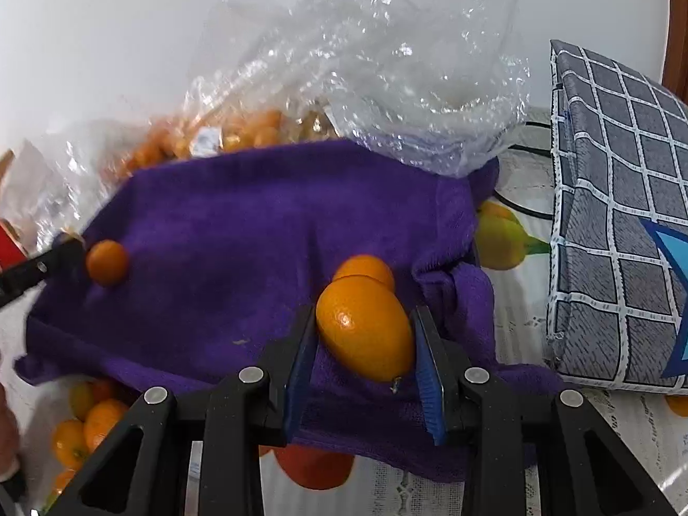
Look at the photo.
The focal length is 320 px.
Locate an oval orange kumquat and estimate the distance from the camera (metres). If it isn't there, say skip.
x=366, y=326, 0.102 m
